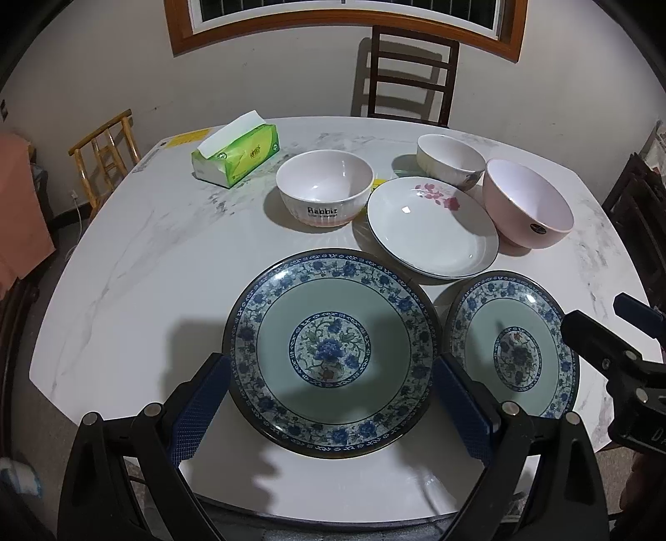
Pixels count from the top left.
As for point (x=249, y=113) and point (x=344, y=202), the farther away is point (x=249, y=113).
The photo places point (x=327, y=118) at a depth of 510mm.
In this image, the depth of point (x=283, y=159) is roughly 407mm.
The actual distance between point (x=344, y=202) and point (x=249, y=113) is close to 280mm.
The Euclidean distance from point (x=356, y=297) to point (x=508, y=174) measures 302mm.
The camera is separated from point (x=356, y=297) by 250mm.
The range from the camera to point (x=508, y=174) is 292mm.
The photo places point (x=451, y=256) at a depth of 285mm.
